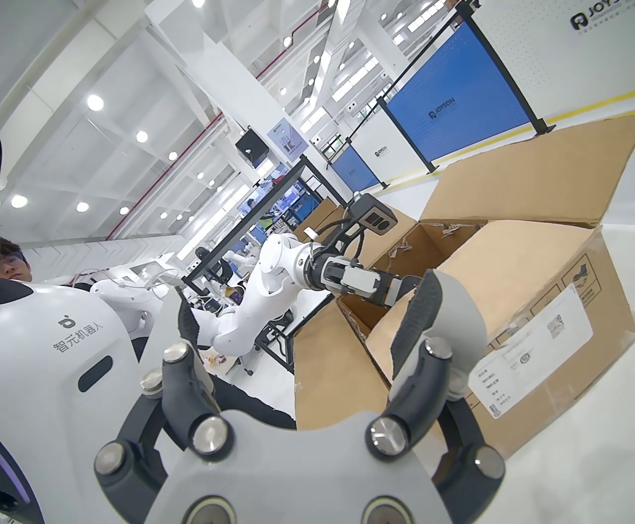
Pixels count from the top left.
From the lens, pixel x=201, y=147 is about 5064 millimeters away.
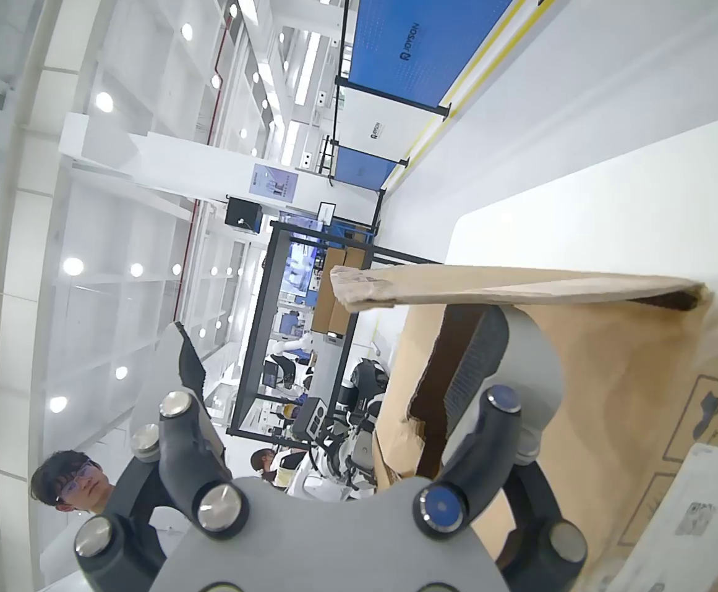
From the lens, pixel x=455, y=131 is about 2562 millimeters away.
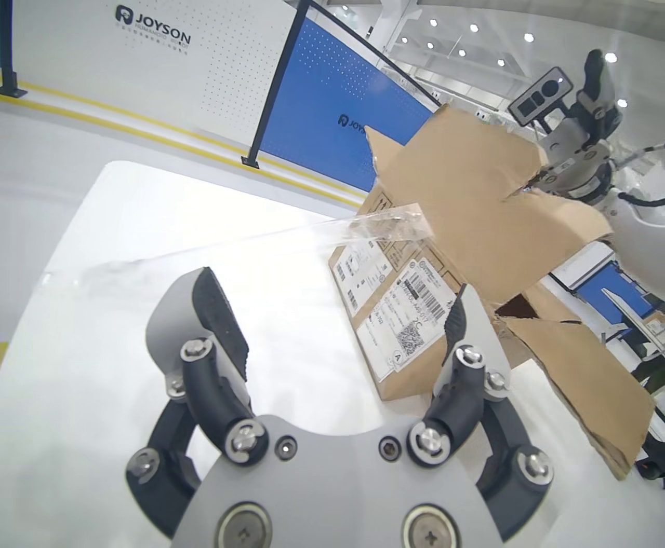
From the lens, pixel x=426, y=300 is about 243 millimeters away.
